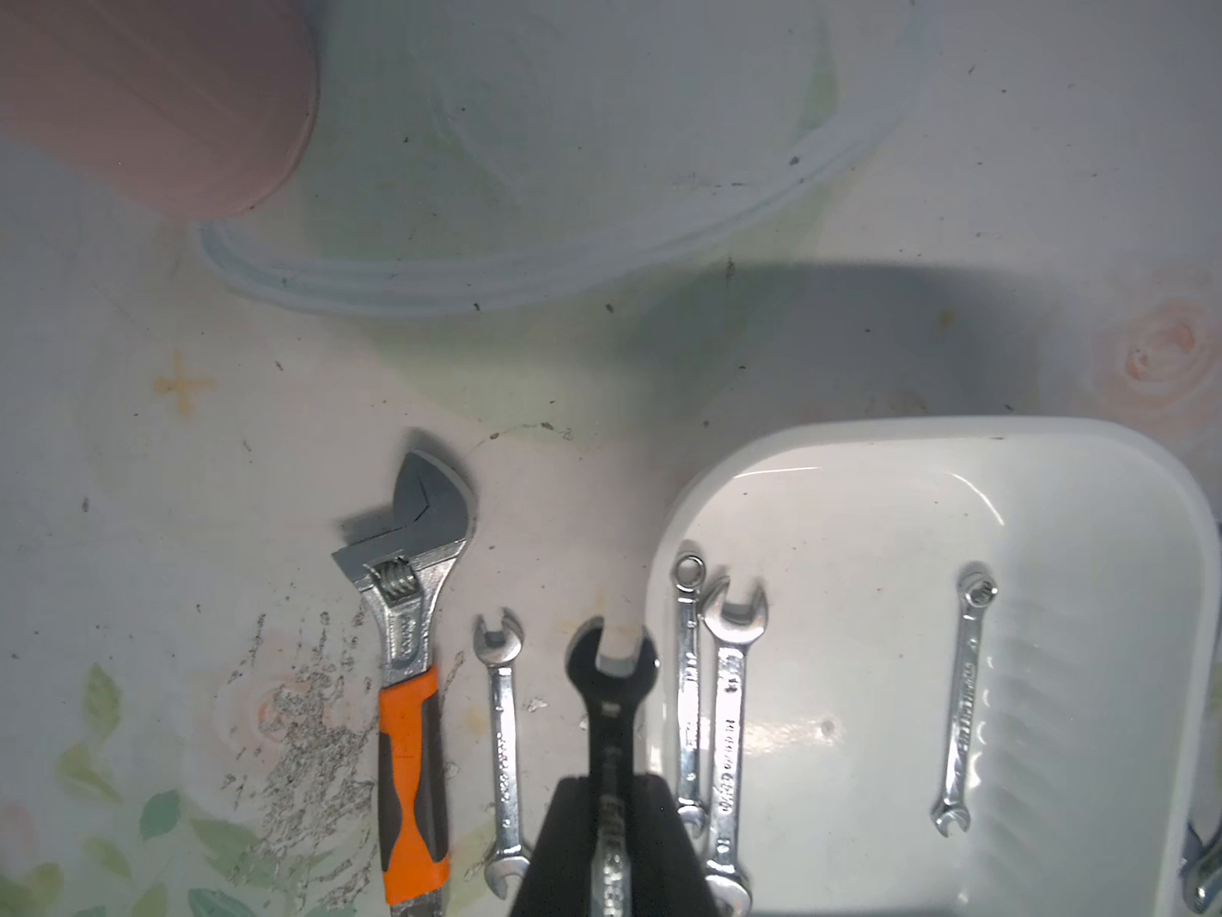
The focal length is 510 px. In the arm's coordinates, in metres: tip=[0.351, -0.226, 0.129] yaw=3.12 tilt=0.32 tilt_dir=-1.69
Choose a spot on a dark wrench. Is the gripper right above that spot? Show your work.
Dark wrench: pixel (610, 684)
Going straight down, the gripper lands at: (601, 574)
Offset right in the image: about 0.001 m
Offset up in the image: about 0.018 m (measured parallel to the ground, though from here the point appears below the landing spot)
Image right, in the arm's axes = (cos(yaw), sin(yaw)) = (cos(3.12), sin(3.12)) = (-1.000, 0.022)
Image up, in the arm's axes = (-sin(yaw), cos(yaw)) = (-0.022, -1.000)
Move = offset right * image right + offset up * image up = 0.001 * (-1.000, 0.022) + 0.018 * (-0.022, -1.000) = (-0.001, -0.018) m
Target = tip + move = (0.351, -0.226) + (-0.001, -0.018) = (0.350, -0.244) m
Length of the move = sqrt((-0.001)^2 + (-0.018)^2) = 0.018 m
Lined up (within 0.02 m)? 0.018 < 0.02, so yes
